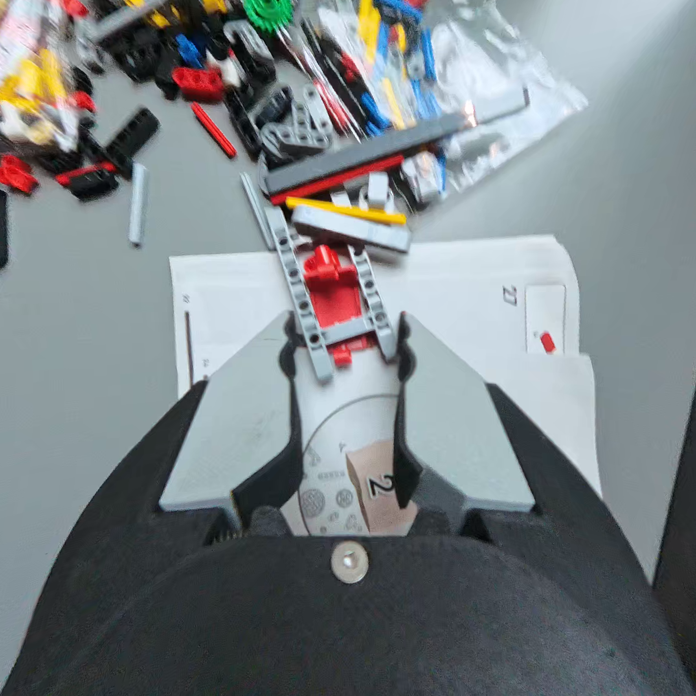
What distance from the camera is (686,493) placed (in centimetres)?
14.4

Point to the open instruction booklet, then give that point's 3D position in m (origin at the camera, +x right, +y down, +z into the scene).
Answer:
(481, 293), at (0.065, -0.027, 0.154)

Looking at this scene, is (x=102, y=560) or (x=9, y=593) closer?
(x=102, y=560)

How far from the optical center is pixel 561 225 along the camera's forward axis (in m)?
0.152

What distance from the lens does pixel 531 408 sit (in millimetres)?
152

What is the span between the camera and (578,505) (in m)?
0.062

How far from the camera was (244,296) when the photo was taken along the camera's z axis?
160 millimetres

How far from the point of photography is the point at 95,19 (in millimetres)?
160

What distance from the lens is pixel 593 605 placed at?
1.93 inches

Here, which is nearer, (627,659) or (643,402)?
(627,659)

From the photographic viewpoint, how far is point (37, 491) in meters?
0.168

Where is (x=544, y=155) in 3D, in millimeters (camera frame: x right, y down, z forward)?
(96, -94, 152)

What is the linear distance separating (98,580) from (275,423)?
4.0 centimetres

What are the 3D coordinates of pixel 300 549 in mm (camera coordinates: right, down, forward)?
(-8, 32, 52)

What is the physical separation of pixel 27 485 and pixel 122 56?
8.88 inches

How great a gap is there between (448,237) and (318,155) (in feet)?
0.247

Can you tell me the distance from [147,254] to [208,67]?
9.6 centimetres
